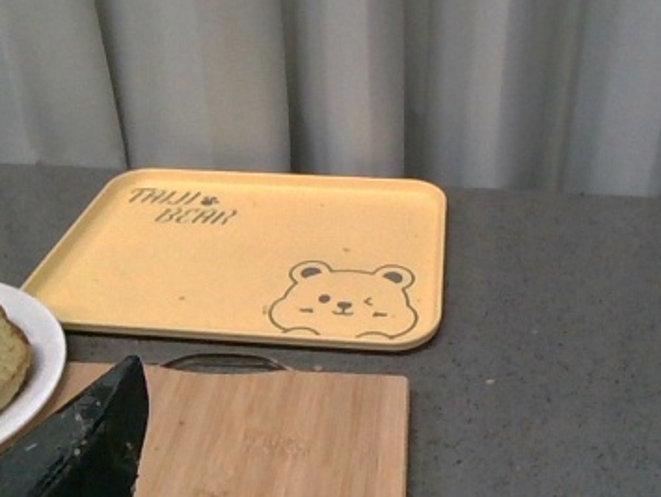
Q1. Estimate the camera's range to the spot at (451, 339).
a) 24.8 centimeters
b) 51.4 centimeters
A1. b

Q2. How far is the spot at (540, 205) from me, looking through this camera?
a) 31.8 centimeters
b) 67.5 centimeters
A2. b

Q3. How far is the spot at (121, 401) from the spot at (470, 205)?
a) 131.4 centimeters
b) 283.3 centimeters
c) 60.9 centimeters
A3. c

